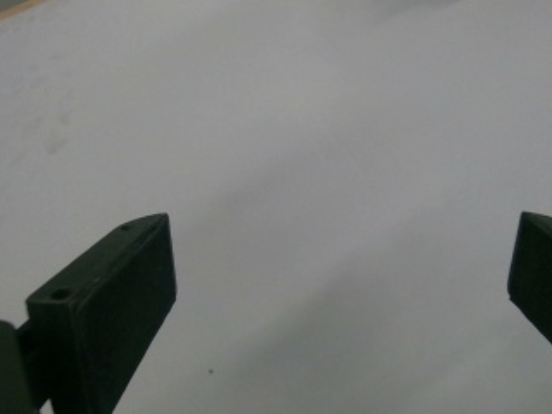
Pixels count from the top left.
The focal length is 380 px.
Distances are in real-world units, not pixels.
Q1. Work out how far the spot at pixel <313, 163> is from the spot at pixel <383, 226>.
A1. 1.9 inches.

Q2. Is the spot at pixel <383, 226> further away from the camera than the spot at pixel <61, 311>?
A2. Yes.

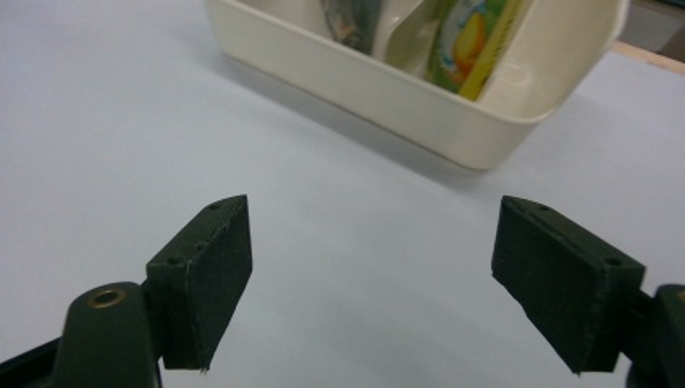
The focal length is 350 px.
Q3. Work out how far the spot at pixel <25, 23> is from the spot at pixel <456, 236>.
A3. 13.0 inches.

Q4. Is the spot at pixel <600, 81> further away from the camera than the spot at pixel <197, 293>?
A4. Yes.

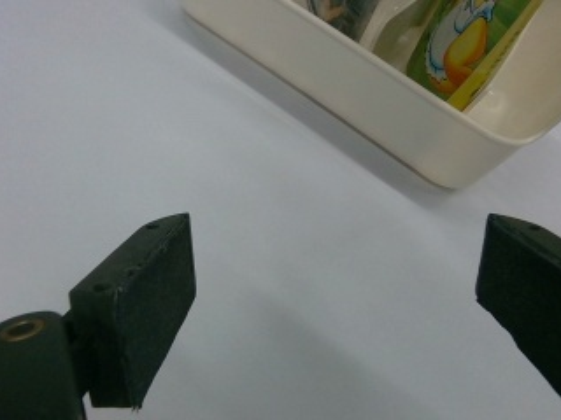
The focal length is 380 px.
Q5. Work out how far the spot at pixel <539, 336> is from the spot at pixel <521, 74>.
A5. 9.3 inches.

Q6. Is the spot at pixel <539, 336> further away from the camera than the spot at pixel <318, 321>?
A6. No.

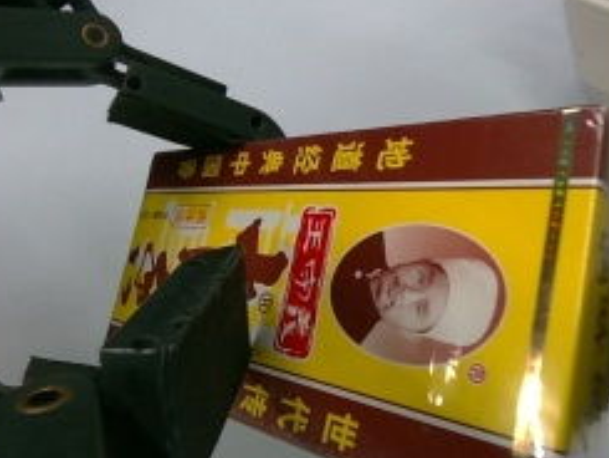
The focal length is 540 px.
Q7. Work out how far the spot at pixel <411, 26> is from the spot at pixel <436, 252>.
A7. 8.2 inches.

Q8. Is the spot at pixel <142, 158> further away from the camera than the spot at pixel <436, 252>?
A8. Yes.

